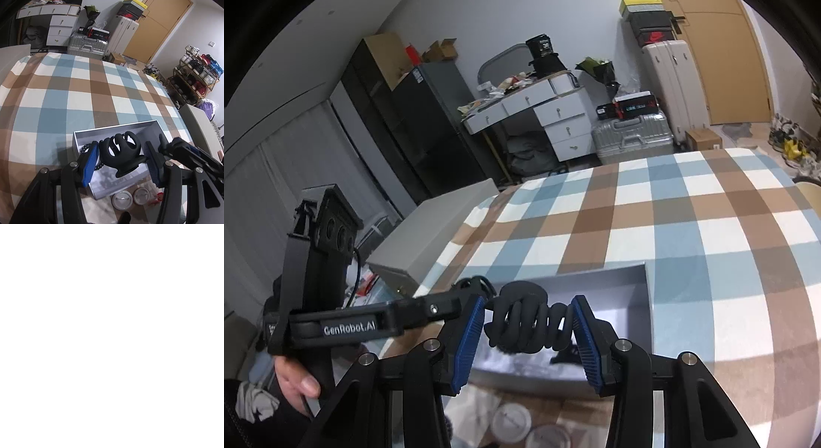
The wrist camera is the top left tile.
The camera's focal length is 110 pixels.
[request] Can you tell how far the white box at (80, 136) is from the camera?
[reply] Approximately 15.3 cm.
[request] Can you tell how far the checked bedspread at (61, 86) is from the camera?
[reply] Approximately 26.6 cm.
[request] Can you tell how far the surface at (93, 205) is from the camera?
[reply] Approximately 12.6 cm.
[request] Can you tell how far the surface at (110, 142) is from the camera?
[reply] Approximately 12.7 cm.
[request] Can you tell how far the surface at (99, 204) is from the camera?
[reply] Approximately 13.1 cm.
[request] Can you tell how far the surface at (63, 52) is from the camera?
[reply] Approximately 119.5 cm.
